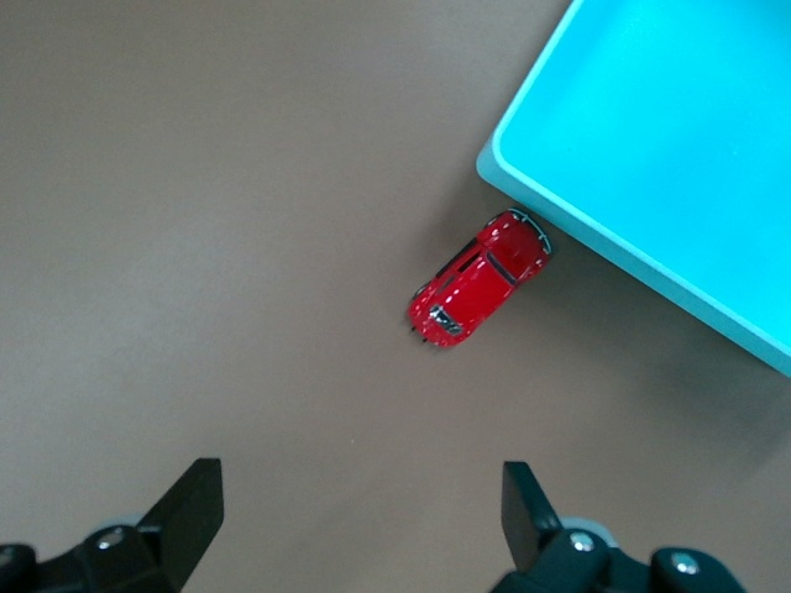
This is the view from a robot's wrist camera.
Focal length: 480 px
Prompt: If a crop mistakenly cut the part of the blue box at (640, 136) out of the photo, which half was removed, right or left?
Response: Right

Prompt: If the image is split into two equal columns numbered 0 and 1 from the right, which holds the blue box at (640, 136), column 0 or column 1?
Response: Column 0

